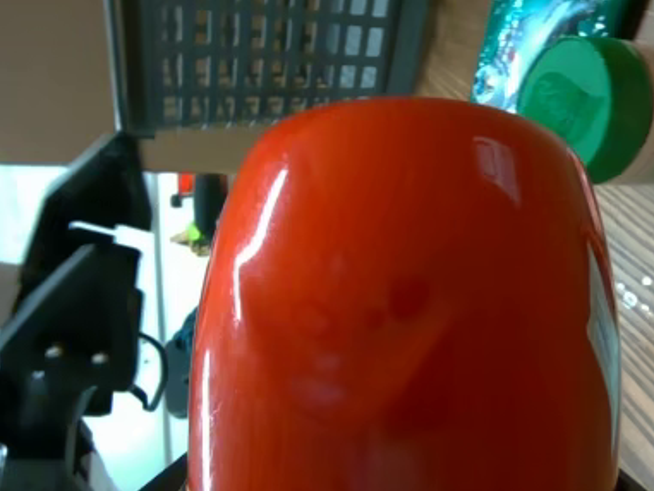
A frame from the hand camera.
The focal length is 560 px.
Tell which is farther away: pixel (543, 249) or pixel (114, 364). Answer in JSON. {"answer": "pixel (114, 364)"}
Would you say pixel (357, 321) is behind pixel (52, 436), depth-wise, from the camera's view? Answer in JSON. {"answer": false}
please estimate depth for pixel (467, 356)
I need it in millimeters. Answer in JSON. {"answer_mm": 63}
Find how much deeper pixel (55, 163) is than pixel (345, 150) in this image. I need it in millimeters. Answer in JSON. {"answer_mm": 900}
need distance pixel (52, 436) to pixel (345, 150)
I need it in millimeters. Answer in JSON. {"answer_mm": 393}
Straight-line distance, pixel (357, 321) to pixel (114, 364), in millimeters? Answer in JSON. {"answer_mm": 261}
